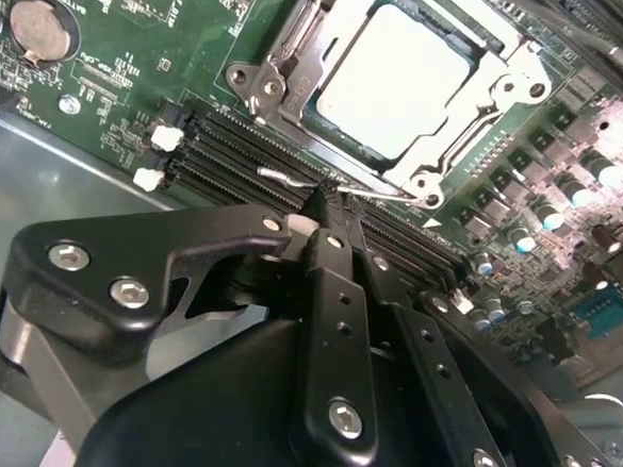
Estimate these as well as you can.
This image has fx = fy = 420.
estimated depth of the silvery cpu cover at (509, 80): 0.147 m
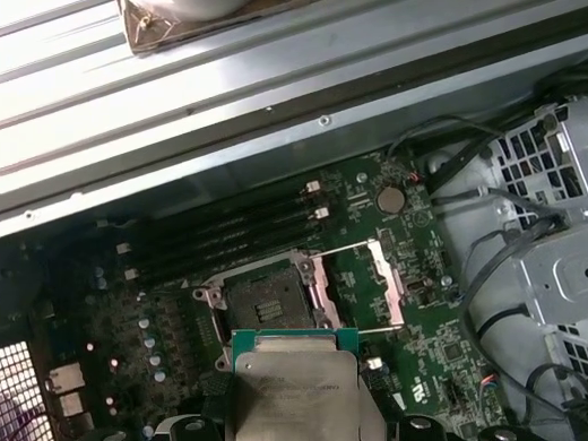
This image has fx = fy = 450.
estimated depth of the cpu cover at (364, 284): 0.344 m
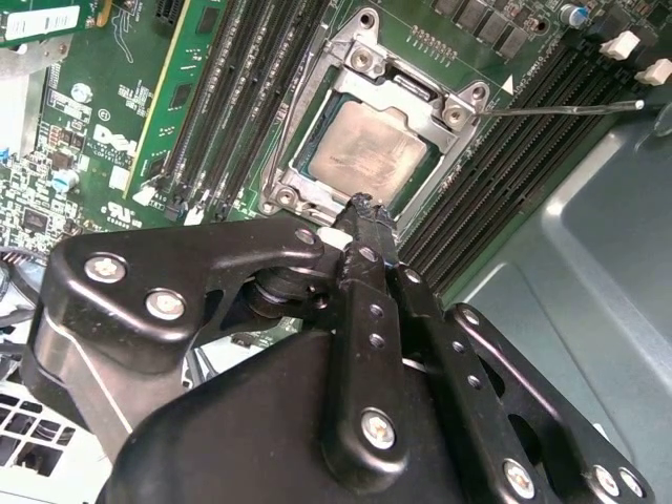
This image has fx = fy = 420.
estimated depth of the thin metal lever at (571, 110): 0.177 m
